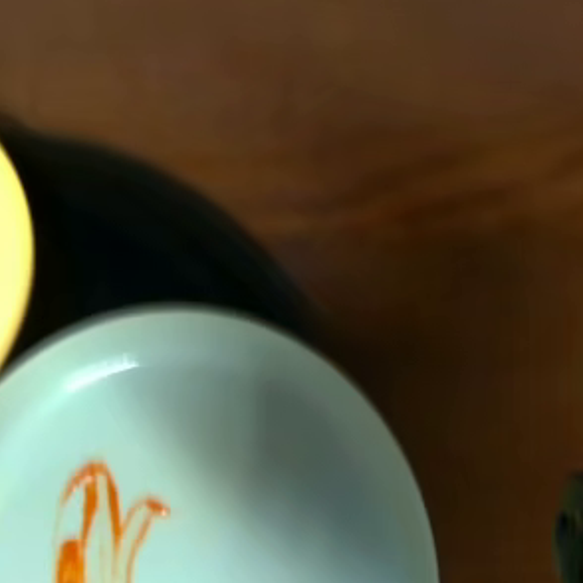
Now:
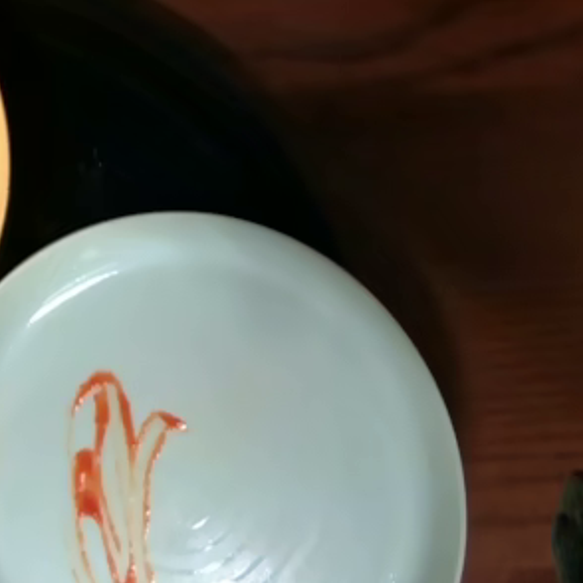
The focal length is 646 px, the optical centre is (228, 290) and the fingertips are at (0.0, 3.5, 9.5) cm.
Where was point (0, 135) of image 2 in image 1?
[26, 257]
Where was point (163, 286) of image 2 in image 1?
[161, 381]
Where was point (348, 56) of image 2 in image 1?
[317, 209]
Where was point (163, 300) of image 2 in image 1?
[159, 394]
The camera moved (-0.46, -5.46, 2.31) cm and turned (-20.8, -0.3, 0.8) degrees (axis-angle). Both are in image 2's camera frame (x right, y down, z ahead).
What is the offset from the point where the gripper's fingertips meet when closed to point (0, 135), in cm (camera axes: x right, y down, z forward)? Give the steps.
Match in image 1: (26, 257)
Lens distortion: small
With the camera's turn undone = (26, 257) rotated by (20.8, 0.3, -0.8) degrees = (10, 10)
Disparity in y = 10 - 135 = -125 px
Pixels from centre = 10 - 290 = -280 px
Depth = (focal length × move down - pixels from centre × move ahead) / disparity = (646 × (-5.46) - (-280) × 2.31) / (-125) = (-3527.16 - (-646.8)) / (-125) = -2880.36 / (-125) = 23.0 cm
Right of the camera = (x - centre x) × depth / focal length = (0 - 228) × 23.0 / 646 = -8.1 cm
Down from the camera = (y - centre y) × depth / focal length = (135 - 290) × 23.0 / 646 = -5.5 cm
Offset = (right, down, depth) - fingertips = (-8.1, -5.5, 23.0) - (0.0, 3.5, 9.5) = (-8.1, -9.0, 13.5) cm
Between the fingers? no
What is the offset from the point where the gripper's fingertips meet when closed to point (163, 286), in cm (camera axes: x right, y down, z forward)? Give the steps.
Match in image 1: (161, 381)
Lens distortion: small
With the camera's turn undone = (161, 381) rotated by (20.8, 0.3, -0.8) degrees = (163, 144)
Disparity in y = 144 - 286 = -142 px
Pixels from centre = 144 - 290 = -146 px
Depth = (focal length × move down - pixels from centre × move ahead) / disparity = (646 × (-5.46) - (-146) × 2.31) / (-142) = (-3527.16 - (-337.26)) / (-142) = -3189.9 / (-142) = 22.5 cm
Right of the camera = (x - centre x) × depth / focal length = (163 - 228) × 22.5 / 646 = -2.3 cm
Down from the camera = (y - centre y) × depth / focal length = (286 - 290) × 22.5 / 646 = -0.1 cm
Offset = (right, down, depth) - fingertips = (-2.3, -0.1, 22.5) - (0.0, 3.5, 9.5) = (-2.3, -3.6, 13.0) cm
Between the fingers? no
